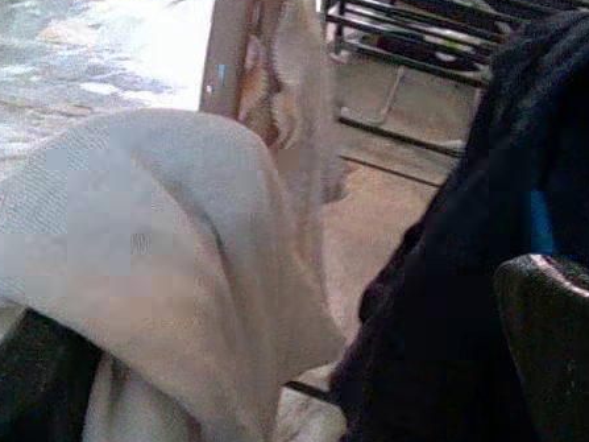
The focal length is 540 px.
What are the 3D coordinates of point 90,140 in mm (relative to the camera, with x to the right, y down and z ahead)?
(-37, -15, 96)

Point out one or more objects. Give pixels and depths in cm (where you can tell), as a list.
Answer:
- dark garment (448,267)
- white garment (185,281): 8.3 cm

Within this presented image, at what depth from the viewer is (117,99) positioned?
1.345m

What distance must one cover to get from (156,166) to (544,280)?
70mm

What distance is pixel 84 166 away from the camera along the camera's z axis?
9.1cm

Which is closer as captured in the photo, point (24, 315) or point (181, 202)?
point (24, 315)

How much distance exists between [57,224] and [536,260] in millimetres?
78

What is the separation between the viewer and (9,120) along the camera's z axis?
123.1 centimetres

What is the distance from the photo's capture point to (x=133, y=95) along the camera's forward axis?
4.471 ft

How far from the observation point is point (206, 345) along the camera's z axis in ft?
0.264

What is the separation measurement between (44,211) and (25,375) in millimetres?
29

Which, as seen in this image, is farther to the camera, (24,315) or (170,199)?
(170,199)

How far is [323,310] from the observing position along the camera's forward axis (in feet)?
0.471

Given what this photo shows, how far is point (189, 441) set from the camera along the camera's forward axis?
2.91 inches

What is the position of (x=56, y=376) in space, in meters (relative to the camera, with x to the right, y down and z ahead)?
(-0.028, 0.018, 0.060)

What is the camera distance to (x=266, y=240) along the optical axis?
109mm
